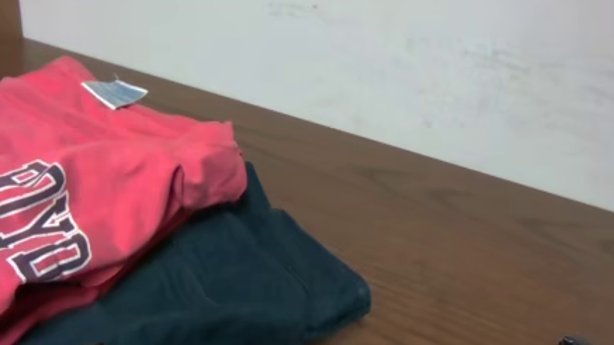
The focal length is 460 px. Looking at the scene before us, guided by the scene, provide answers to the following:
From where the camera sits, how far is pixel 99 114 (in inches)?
12.81

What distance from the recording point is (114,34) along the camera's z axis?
0.648 m

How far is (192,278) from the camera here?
0.265 m

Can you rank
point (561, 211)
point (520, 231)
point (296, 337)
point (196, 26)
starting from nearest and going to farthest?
point (296, 337) < point (520, 231) < point (561, 211) < point (196, 26)

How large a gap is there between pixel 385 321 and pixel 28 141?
26.0 centimetres

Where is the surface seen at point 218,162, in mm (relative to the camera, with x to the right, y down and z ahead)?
(-56, -6, 298)

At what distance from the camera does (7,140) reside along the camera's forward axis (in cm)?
26.4

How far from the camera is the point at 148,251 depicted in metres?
0.277

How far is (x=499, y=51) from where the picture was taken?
1.760 feet

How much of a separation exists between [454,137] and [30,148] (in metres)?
0.477

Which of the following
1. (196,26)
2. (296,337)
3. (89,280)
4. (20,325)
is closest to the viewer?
(20,325)

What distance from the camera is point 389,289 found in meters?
0.366

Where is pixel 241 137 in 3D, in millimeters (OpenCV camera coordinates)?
(-76, -41, 549)

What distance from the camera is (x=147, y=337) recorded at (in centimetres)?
21.1

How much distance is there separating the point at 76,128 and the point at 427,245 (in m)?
0.309

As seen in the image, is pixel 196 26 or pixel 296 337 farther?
pixel 196 26

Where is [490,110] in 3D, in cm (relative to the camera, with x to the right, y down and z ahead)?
(23.1, -7.7, 56.5)

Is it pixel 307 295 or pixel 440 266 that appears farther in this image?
pixel 440 266

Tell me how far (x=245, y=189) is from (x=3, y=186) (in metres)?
0.172

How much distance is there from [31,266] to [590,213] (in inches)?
23.97

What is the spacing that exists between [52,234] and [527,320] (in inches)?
13.80

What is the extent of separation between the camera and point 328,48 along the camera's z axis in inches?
23.02
